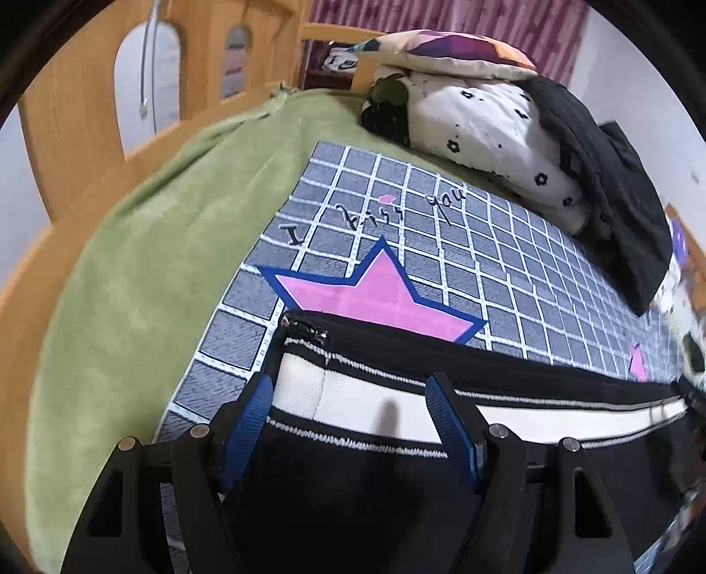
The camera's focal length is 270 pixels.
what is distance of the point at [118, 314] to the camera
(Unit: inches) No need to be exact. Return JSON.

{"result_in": 6}

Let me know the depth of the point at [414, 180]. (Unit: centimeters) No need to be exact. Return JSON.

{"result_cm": 32}

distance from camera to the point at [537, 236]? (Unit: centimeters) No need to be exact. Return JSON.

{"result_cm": 34}

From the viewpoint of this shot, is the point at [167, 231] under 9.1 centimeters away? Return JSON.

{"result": false}

